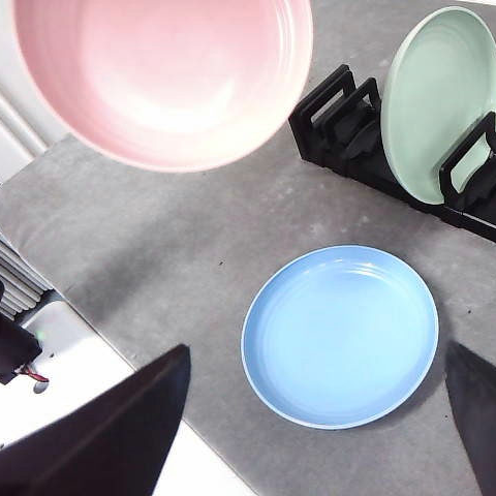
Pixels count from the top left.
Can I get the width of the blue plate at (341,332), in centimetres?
20 centimetres.
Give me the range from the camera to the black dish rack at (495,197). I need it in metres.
0.52 metres.
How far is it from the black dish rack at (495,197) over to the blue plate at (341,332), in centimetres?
23 centimetres.
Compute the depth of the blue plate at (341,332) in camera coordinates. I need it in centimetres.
48 centimetres.
